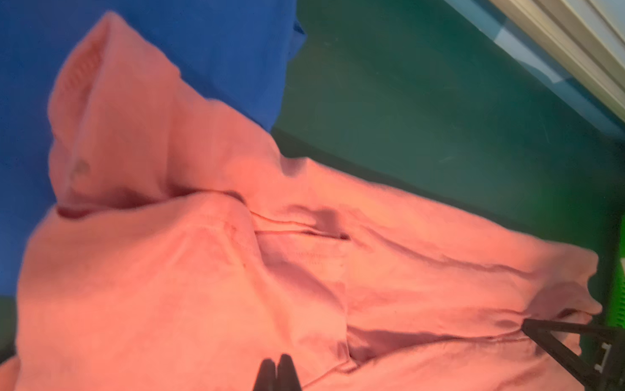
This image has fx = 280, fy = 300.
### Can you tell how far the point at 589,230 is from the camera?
46.5 cm.

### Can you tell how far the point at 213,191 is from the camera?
15.0 cm.

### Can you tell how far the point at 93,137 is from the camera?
10.8 cm.

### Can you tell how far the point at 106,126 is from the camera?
11.0 cm.

